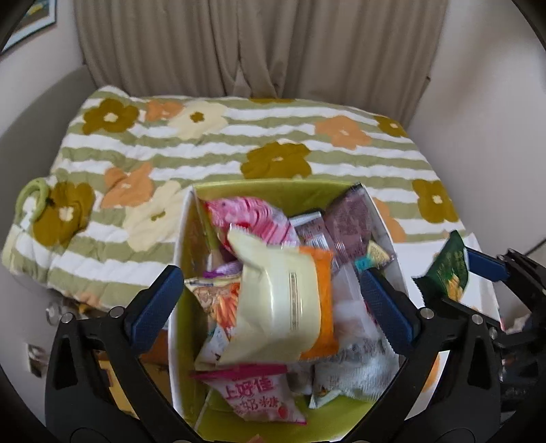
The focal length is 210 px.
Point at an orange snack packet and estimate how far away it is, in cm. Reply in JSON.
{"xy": [327, 346], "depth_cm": 14.6}
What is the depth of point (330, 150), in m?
0.866
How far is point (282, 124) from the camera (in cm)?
94.4
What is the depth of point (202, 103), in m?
0.967
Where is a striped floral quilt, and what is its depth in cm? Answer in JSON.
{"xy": [94, 231], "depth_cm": 51.7}
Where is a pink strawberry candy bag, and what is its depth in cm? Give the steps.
Position in the image: (253, 214)
Endpoints: (213, 227), (287, 219)
Apparent span = √((287 − 213)² + (227 − 219)²) = 74 px
Real span ≈ 8.9 cm
Distance = focal length × real span ÷ apparent span = 210 × 8.9 ÷ 74 = 25.3 cm
